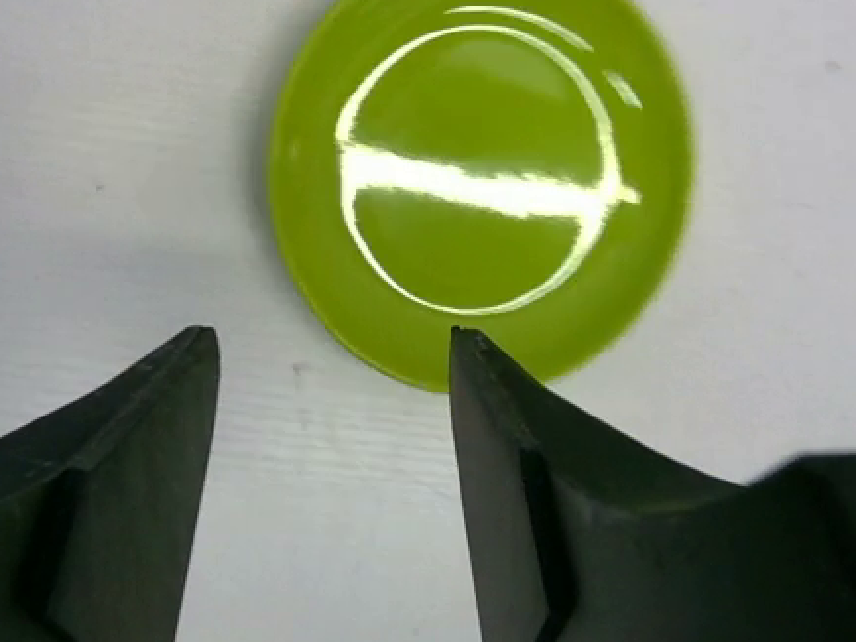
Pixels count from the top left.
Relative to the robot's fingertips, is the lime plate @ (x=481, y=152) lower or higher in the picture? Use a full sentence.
In the picture, the lime plate @ (x=481, y=152) appears higher than the robot's fingertips.
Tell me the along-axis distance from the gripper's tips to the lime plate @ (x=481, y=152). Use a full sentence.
Measured along the approach axis, the fingertips are short of the lime plate @ (x=481, y=152) by 117 mm.
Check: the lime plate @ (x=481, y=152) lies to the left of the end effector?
no
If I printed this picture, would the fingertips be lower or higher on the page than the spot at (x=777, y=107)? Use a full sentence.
In the picture, the fingertips appear lower than the spot at (x=777, y=107).
